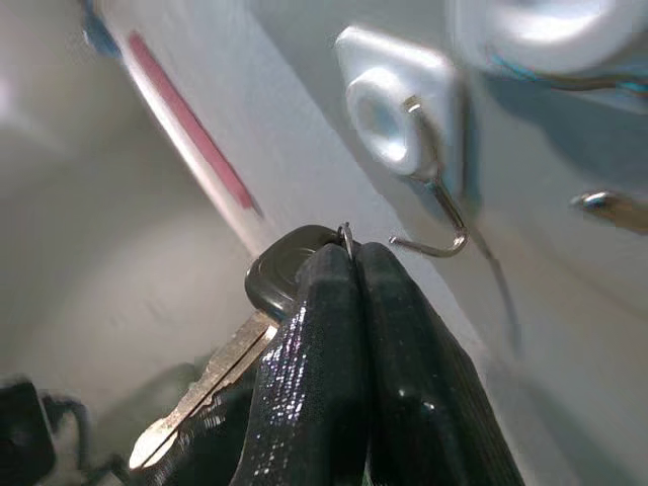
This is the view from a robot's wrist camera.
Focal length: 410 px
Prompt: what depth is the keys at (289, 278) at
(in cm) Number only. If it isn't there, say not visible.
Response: 11.1

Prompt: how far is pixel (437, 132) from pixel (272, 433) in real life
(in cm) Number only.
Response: 7.2

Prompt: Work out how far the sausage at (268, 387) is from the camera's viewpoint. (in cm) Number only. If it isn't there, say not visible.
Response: not visible

